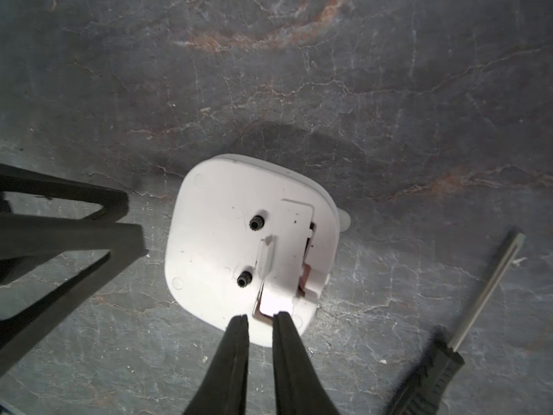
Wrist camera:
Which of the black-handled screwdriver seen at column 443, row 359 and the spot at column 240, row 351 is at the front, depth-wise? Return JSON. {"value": "spot at column 240, row 351"}
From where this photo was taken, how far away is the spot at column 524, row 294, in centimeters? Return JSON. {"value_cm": 14.2}
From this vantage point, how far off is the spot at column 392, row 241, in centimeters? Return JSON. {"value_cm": 14.8}
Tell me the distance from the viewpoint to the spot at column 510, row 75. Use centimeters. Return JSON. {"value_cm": 12.6}
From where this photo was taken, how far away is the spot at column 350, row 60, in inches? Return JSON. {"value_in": 5.3}
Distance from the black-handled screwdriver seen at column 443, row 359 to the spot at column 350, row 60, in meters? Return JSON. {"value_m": 0.170}
